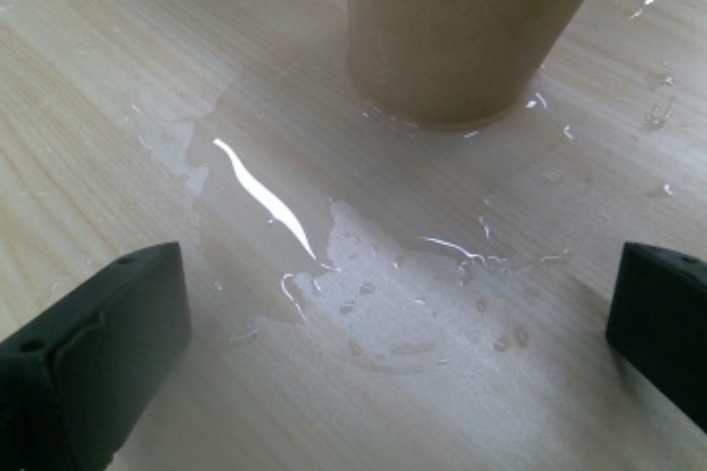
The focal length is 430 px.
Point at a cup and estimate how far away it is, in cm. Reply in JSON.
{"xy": [447, 50], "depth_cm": 9.5}
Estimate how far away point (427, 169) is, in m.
0.116
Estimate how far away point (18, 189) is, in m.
0.115
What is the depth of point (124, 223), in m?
0.109
